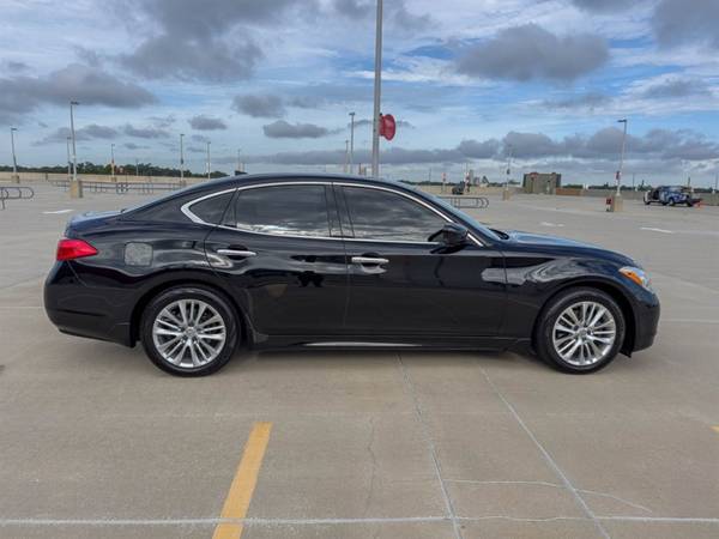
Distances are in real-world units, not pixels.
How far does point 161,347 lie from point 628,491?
3.46 meters

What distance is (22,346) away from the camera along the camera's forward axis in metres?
5.21

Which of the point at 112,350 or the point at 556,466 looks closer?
the point at 556,466

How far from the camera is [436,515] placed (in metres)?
2.75

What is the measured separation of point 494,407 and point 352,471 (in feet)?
4.50

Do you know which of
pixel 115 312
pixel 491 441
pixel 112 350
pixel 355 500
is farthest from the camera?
pixel 112 350

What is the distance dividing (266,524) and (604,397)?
2.91 meters

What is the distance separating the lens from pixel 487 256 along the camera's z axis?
4551 mm

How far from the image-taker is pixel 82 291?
4.36 metres

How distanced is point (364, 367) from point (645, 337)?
2467 millimetres

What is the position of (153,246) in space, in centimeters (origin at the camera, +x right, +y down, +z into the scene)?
(-165, -19, 436)

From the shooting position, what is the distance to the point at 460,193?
213 ft

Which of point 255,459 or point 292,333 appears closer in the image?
point 255,459

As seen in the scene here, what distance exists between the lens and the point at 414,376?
4.59 metres

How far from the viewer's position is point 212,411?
3.89 metres

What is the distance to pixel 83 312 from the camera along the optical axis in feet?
14.4

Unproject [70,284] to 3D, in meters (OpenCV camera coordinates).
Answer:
(-2.33, 0.12, 4.38)

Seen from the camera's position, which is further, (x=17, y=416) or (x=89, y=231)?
(x=89, y=231)

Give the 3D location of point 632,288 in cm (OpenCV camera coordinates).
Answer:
(236, 16, 471)

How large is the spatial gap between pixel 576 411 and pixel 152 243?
138 inches

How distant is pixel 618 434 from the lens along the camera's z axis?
3.67m

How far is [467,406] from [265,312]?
1759 mm

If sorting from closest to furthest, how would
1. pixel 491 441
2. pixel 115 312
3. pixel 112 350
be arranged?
pixel 491 441
pixel 115 312
pixel 112 350
